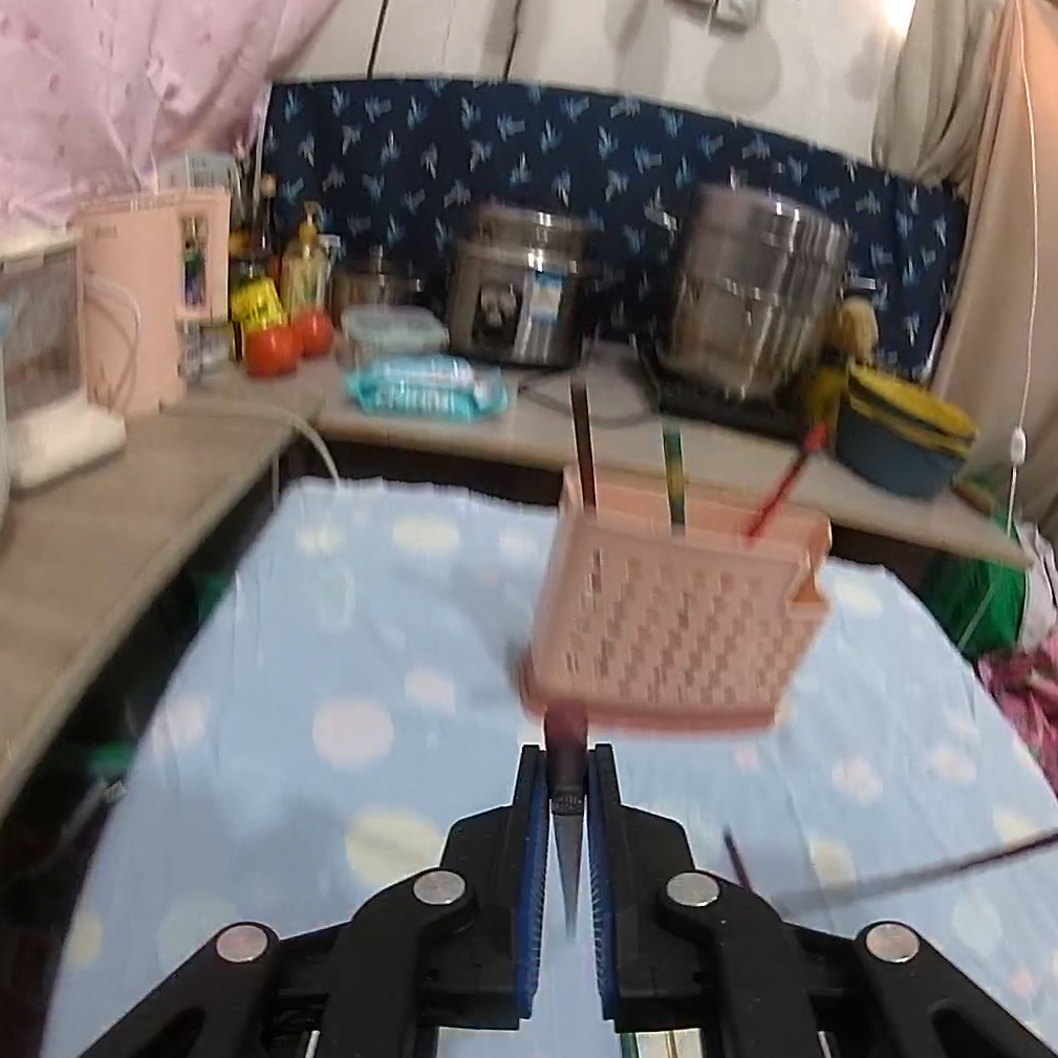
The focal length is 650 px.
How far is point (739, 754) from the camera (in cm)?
41.5
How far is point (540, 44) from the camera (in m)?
0.952
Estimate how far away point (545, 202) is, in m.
1.070
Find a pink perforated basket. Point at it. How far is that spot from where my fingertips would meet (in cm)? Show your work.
Where the fingertips would meet: pixel (565, 762), depth ≈ 13.1 cm
Pink perforated basket: pixel (690, 630), depth ≈ 38.2 cm
Forward = object depth - fingertip depth = 38.2 - 13.1 = 25.1 cm
Right of the fingertips ≈ 7.4 cm
Down from the fingertips ≈ -1.3 cm
Straight-line distance = sqrt(forward^2 + right^2 + down^2) = sqrt(25.1^2 + 7.4^2 + (-1.3)^2) = 26.2 cm
